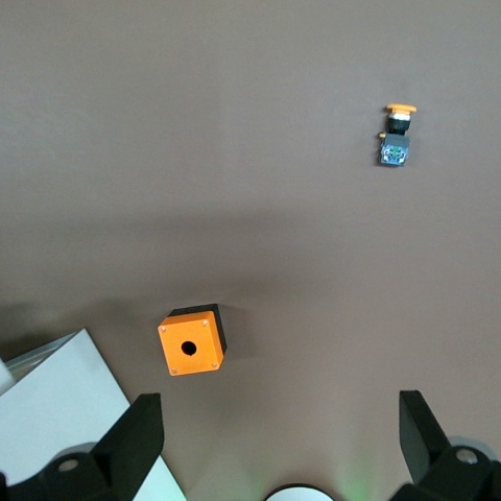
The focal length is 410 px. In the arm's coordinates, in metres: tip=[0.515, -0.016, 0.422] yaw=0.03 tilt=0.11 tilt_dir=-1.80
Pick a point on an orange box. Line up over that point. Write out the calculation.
Orange box: pixel (191, 340)
Where the gripper would land: (305, 226)
Gap right in the picture ≈ -0.158 m
Gap up in the picture ≈ -0.147 m
Picture right, in the arm's axes = (cos(yaw), sin(yaw)) = (cos(0.03), sin(0.03)) = (1.000, 0.030)
Picture up, in the arm's axes = (-sin(yaw), cos(yaw)) = (-0.030, 1.000)
Move = gap right × picture right + gap up × picture up = -0.158 × (1.000, 0.030) + (-0.147) × (-0.030, 1.000) = (-0.154, -0.152) m
Target = tip + move = (0.515, -0.016) + (-0.154, -0.152) = (0.361, -0.168) m
Length of the move = √((-0.154)² + (-0.152)²) = 0.216 m
Lined up already (within 0.02 m)? 0.216 ≥ 0.02, so no
